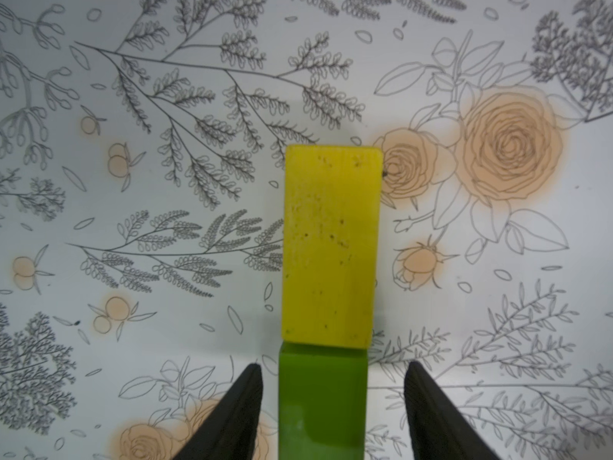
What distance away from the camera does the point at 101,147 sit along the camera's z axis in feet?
0.396

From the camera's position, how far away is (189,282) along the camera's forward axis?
12.1cm

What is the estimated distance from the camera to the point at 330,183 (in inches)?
3.06

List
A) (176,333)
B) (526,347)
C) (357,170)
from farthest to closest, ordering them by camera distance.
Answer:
(176,333) > (526,347) > (357,170)

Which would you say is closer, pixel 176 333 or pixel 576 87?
pixel 576 87

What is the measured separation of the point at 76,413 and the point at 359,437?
142 mm

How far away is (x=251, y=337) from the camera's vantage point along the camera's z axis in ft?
0.390

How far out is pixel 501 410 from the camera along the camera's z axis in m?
0.104

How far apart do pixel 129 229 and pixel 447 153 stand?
13.9 cm

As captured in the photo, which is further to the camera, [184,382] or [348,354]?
[184,382]

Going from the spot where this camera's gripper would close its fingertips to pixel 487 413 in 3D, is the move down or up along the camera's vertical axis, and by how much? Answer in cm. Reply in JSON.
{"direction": "down", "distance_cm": 2.5}

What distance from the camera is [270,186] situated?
0.363ft

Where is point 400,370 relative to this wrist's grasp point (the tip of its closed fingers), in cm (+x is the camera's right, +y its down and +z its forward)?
(3.2, 0.8, 1.5)

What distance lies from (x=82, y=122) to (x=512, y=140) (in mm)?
179

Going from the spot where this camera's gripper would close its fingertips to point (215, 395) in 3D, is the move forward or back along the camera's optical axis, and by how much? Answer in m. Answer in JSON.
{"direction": "forward", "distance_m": 0.029}

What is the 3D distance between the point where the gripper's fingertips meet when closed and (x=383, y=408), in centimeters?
3.9

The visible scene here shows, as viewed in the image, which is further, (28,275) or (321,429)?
(28,275)

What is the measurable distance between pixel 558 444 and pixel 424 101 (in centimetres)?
14.8

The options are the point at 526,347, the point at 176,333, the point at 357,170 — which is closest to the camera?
the point at 357,170

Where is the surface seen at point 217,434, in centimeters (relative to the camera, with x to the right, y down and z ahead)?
(-2.2, 4.7, 6.7)

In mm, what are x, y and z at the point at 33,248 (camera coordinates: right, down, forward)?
(-125, 8, 131)

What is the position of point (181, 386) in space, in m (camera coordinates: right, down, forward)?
(-0.058, 0.068, 0.127)

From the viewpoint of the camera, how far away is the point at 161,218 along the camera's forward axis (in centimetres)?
12.0

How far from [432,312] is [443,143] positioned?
0.065 meters

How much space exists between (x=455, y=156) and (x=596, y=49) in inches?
2.41

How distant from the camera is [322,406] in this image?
8.6 centimetres

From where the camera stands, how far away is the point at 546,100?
90 mm
